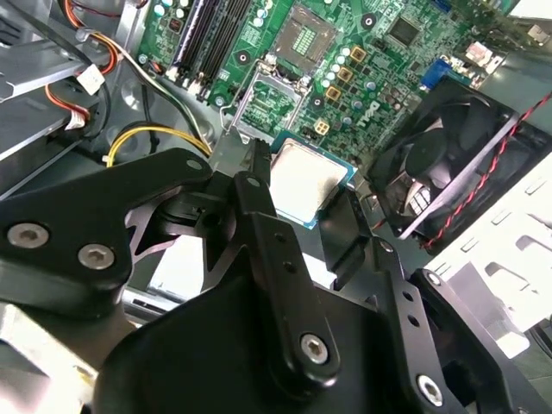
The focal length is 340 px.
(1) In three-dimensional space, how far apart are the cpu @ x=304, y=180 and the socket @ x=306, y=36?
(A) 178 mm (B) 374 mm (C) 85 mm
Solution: A
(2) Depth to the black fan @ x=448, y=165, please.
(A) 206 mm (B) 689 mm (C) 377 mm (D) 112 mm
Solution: A
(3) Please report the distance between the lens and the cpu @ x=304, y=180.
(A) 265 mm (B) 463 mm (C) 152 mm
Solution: C
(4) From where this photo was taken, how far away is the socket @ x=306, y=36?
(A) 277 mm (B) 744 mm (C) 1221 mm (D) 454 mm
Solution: A
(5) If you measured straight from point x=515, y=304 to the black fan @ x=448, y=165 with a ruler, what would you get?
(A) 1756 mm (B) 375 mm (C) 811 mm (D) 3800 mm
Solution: B
